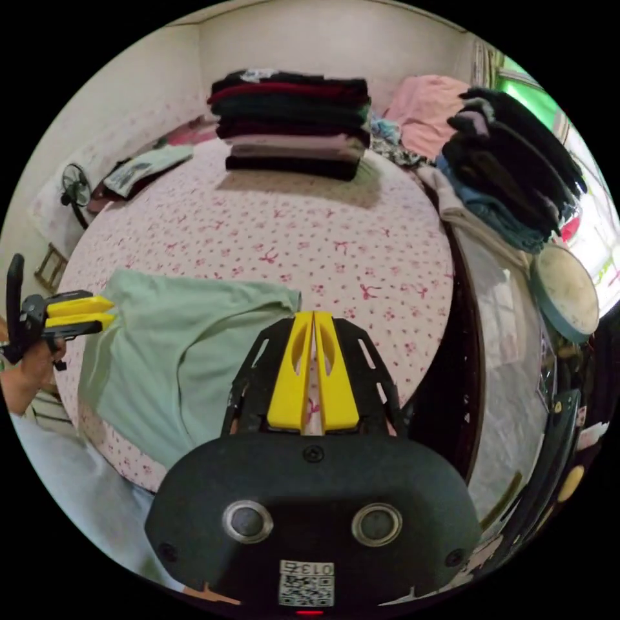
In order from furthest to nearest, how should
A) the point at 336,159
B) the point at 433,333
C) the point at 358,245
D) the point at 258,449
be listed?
the point at 336,159, the point at 358,245, the point at 433,333, the point at 258,449

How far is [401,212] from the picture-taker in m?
0.34

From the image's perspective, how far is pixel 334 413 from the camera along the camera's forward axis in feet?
0.20

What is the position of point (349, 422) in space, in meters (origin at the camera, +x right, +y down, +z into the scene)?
(0.014, 0.038, 0.058)

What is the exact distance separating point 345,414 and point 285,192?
412 millimetres

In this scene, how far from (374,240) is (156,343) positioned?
37.6 cm

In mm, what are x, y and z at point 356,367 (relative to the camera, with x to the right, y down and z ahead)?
(21, 23, 79)

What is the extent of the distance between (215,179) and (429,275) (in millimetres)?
562

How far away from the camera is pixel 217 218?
298 mm

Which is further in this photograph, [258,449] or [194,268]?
[194,268]

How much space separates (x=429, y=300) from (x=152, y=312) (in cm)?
42.7

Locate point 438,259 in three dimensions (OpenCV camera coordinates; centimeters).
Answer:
(24.4, -10.7, 28.7)

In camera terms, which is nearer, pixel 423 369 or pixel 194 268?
pixel 423 369

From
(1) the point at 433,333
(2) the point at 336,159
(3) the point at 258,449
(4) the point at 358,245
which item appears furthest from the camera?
(2) the point at 336,159

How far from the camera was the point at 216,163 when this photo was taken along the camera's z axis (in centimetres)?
42.6

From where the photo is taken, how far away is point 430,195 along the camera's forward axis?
0.40 meters

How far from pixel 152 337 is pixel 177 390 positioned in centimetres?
9.0

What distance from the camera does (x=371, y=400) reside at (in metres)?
0.07

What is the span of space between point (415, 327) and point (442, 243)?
0.756 ft

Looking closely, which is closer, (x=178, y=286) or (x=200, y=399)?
(x=200, y=399)

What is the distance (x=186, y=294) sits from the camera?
8.90 inches

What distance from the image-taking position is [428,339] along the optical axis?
22.2 centimetres

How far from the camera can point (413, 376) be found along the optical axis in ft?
0.66
